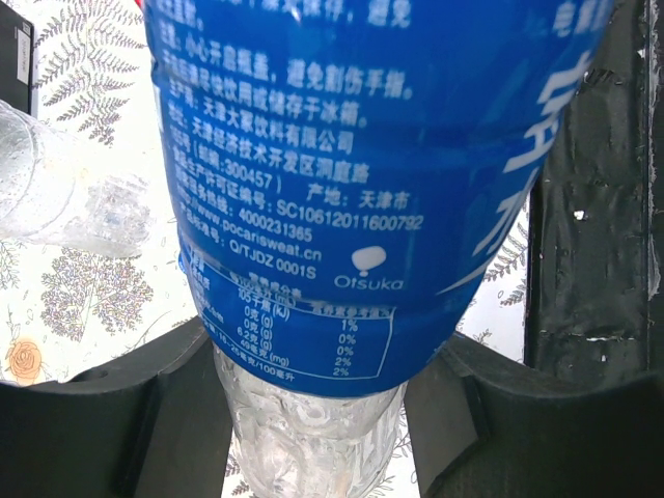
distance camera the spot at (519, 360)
Its depth is about 251 mm.
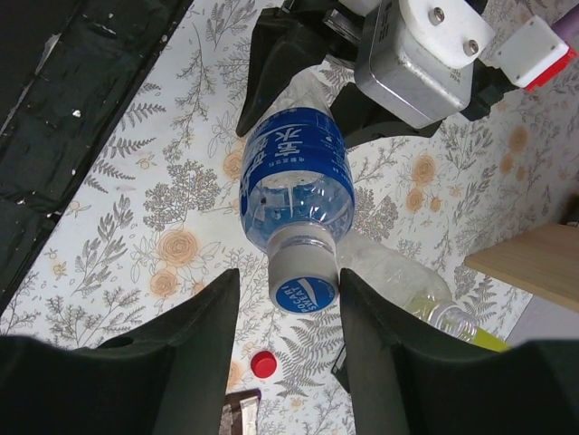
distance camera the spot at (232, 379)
Its depth is about 441 mm.
